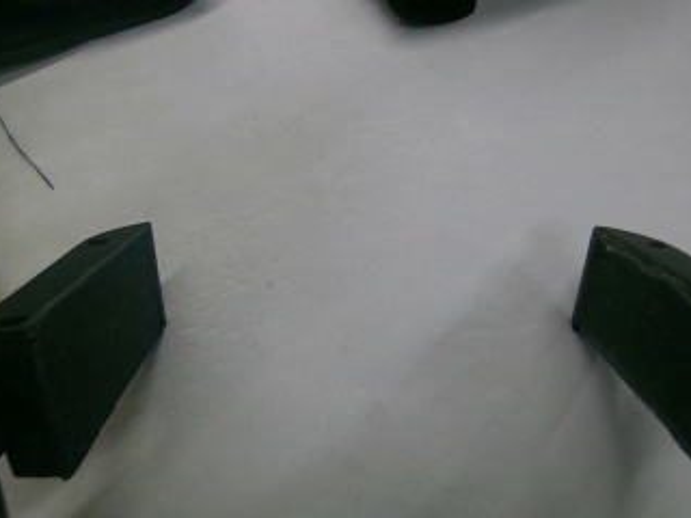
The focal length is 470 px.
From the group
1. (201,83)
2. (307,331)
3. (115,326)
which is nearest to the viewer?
(115,326)

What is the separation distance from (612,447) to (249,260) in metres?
0.08

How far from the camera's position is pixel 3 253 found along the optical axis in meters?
0.10

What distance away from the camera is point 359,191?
0.11 meters

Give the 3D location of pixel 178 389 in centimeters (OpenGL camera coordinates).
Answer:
(-3.3, -2.5, -9.0)

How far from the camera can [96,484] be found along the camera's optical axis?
0.08 metres

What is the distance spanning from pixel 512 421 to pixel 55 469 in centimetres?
7.7

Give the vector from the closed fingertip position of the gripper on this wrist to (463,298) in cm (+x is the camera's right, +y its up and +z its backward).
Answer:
(1.7, -0.2, 1.1)

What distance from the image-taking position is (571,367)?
0.10 meters

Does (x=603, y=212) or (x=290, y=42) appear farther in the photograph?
(x=290, y=42)

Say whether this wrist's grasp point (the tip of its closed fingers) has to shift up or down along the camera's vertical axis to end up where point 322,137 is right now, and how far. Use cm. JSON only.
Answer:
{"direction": "up", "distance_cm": 3.7}

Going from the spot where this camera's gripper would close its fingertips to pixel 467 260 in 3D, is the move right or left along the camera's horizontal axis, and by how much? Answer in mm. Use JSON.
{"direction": "right", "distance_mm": 19}

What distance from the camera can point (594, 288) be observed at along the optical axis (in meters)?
0.09

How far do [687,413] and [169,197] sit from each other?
105mm

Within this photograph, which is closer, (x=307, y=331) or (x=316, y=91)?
(x=307, y=331)

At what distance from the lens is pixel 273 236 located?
10.6cm

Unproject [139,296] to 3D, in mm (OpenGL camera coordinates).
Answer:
(-36, -6, -80)

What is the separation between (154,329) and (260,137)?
54 millimetres

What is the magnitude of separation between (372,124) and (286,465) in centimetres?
8.3

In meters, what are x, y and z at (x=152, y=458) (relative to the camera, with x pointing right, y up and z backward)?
(-0.035, -0.037, -0.085)

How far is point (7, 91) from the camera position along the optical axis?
12.0 centimetres

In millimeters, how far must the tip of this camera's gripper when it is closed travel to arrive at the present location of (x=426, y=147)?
37

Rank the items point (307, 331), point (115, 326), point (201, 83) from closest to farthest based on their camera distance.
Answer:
point (115, 326) < point (307, 331) < point (201, 83)

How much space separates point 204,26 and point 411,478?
0.424 feet

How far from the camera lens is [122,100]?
0.12 m

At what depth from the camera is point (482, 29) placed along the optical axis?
0.452 ft
